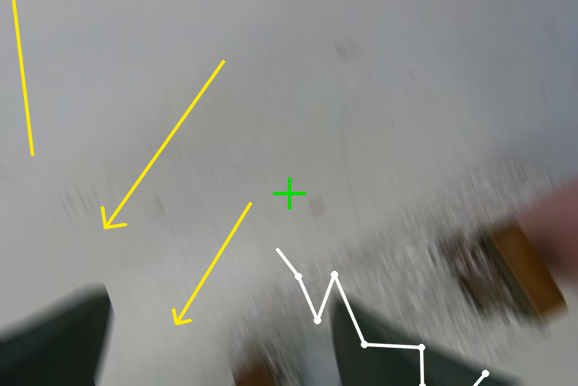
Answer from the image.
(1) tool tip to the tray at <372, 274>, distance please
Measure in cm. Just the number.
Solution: 22.1
